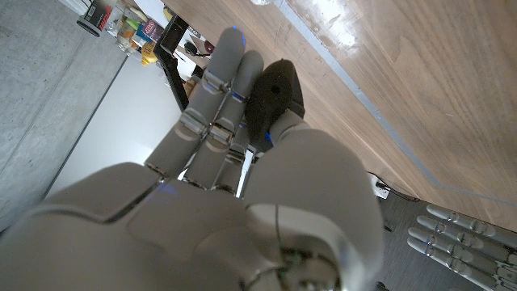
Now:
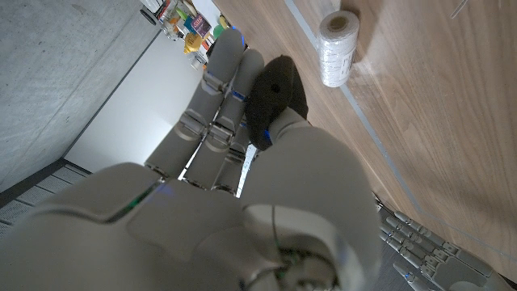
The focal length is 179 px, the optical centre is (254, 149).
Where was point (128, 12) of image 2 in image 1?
[76, 34]
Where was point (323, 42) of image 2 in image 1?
out of view
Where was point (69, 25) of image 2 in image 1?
out of view
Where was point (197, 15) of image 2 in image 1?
[148, 21]
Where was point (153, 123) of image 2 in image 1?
[135, 151]
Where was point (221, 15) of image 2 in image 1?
[164, 7]
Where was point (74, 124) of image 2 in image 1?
[43, 167]
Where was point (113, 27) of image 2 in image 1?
[61, 52]
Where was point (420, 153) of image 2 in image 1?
[426, 93]
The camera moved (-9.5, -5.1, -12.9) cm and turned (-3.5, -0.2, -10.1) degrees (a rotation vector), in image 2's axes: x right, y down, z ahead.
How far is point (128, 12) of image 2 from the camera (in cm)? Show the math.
Same point in image 1: (76, 34)
Lens distortion: small, but non-square pixels can throw off triangulation
Depth ~ 110.1 cm
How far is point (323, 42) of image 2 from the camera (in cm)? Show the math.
Same point in image 1: out of view, so can't triangulate
Depth ~ 24.4 cm
